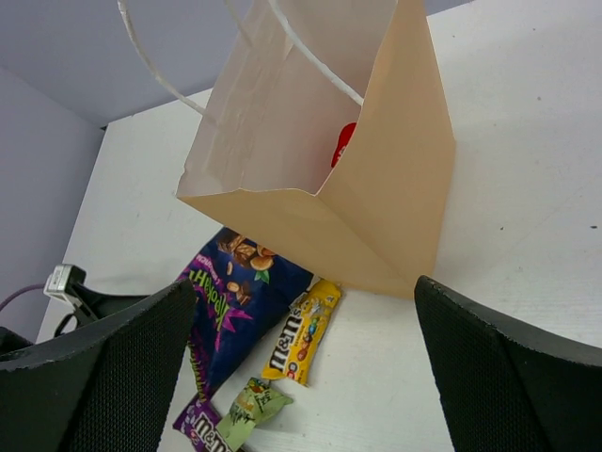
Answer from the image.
You're trying to reach the green packet located at <258, 402>. Move left or right? Answer in JSON.
Answer: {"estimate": "left"}
Work out how far left or right the tall tan paper bag located at <360, 223> is from the claw. I need it in meters. Answer in JSON. Use signs: + is left.
Answer: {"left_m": -0.04}
What forward advance puts the fingertips level with the yellow pack located at <299, 338> in meters? Answer in JSON.
Answer: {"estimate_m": 0.10}
How big is the sideways gap from the hand to the large purple chip bag located at <247, 286>, and which way in meters? Answer in JSON. Positive means left.
Answer: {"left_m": 0.07}
How far does the yellow pack located at <299, 338> sit to either side of the jaws in meters? Answer in JSON. Count left as positive.
Answer: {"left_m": 0.01}
